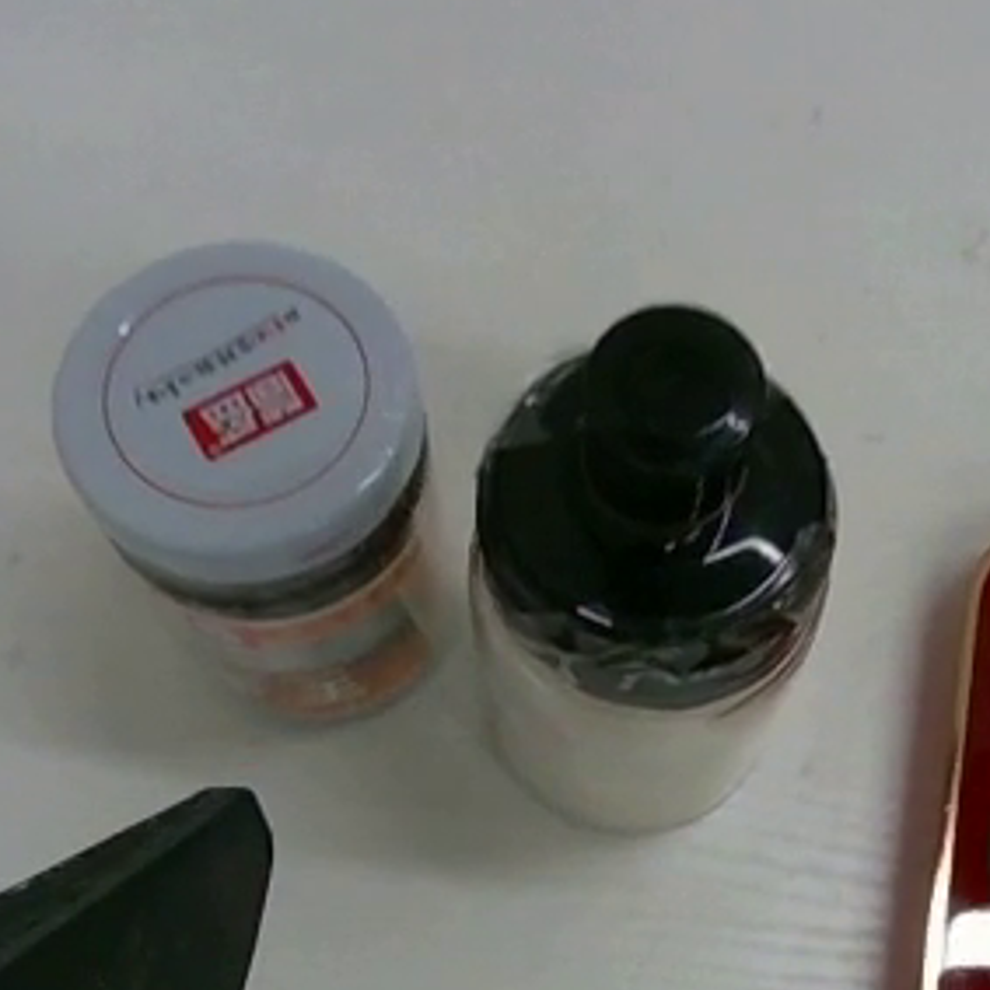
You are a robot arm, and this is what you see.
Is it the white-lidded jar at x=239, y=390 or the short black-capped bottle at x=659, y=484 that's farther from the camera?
The white-lidded jar
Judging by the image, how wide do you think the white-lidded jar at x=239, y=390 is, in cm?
~6 centimeters
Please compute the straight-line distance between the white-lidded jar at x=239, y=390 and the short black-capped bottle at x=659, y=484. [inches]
~3 inches
